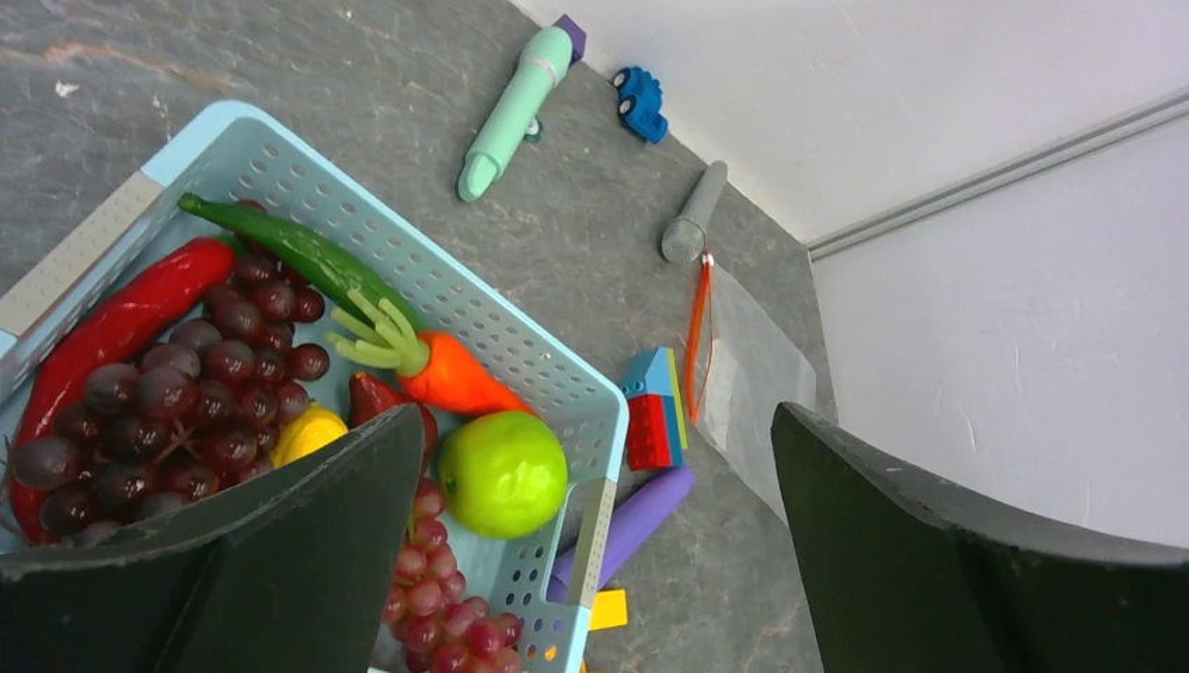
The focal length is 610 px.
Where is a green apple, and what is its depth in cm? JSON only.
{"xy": [504, 473], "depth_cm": 34.7}
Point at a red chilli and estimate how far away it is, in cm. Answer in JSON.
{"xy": [121, 324], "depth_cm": 26.6}
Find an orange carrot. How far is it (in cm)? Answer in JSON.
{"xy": [457, 373], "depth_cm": 35.2}
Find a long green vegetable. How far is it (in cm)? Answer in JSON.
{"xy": [302, 253], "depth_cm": 30.8}
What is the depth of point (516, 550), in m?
0.40
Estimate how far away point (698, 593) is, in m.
0.55
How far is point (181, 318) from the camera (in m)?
0.30
